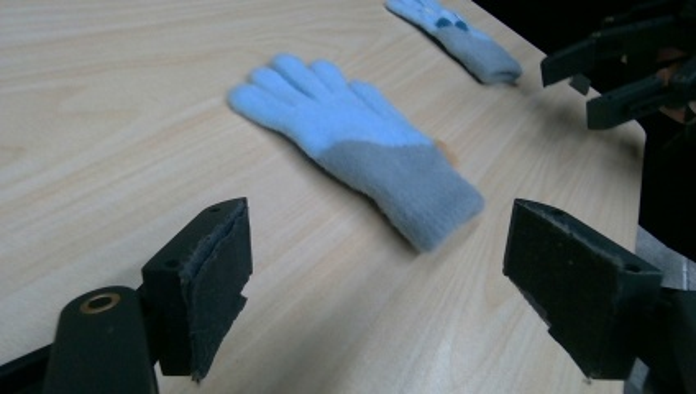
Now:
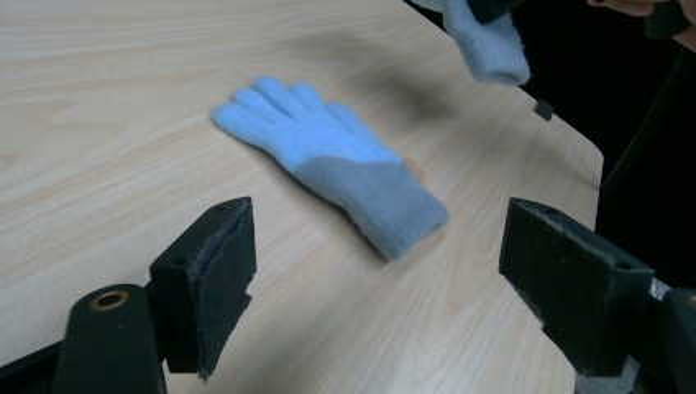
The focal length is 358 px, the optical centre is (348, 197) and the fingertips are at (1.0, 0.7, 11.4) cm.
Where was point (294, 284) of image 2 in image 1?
[320, 281]
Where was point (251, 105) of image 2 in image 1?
[269, 86]
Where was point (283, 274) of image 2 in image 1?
[308, 270]
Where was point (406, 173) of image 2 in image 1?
[436, 157]
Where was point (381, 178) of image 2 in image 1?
[410, 163]
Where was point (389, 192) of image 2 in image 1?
[420, 179]
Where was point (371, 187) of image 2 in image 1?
[401, 174]
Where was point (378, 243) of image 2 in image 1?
[409, 235]
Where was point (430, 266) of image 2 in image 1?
[465, 258]
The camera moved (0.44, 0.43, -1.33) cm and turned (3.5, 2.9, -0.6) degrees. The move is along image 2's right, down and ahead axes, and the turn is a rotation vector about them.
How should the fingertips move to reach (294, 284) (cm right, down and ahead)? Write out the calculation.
In image 1: (320, 281)
Lens distortion: small
Without the rotation = (320, 281) rotated by (-3.5, -2.9, 0.6) degrees = (300, 305)
Shift in y = 305 - 284 = 21 px
Pixels from centre = 305 - 197 = 108 px
Depth = (focal length * move down - pixels from centre * move ahead) / shift = (358 * 0.43 - 108 * (-1.33)) / 21 = (153.94 - (-143.64)) / 21 = 297.58 / 21 = 14.2 cm
Right of the camera = (x - centre x) * depth / focal length = (294 - 348) * 14.2 / 358 = -2.1 cm
Down from the camera = (y - centre y) * depth / focal length = (284 - 197) * 14.2 / 358 = 3.5 cm
Offset = (right, down, depth) - fingertips = (-2.1, 3.5, 14.2) - (1.0, 0.7, 11.4) = (-3.1, 2.8, 2.8) cm
Is that point where the fingertips would close? no
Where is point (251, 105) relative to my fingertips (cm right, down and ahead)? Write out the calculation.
In image 1: (269, 86)
Lens distortion: small
Without the rotation = (269, 86) rotated by (-3.5, -2.9, 0.6) degrees = (252, 107)
Shift in y = 107 - 105 = 2 px, too small to triangulate
Estimated depth: about 19.6 cm
Right of the camera = (x - centre x) * depth / focal length = (251 - 348) * 19.6 / 358 = -5.3 cm
Down from the camera = (y - centre y) * depth / focal length = (105 - 197) * 19.6 / 358 = -5.0 cm
Offset = (right, down, depth) - fingertips = (-5.3, -5.0, 19.6) - (1.0, 0.7, 11.4) = (-6.3, -5.7, 8.2) cm
Is that point where the fingertips would close? no
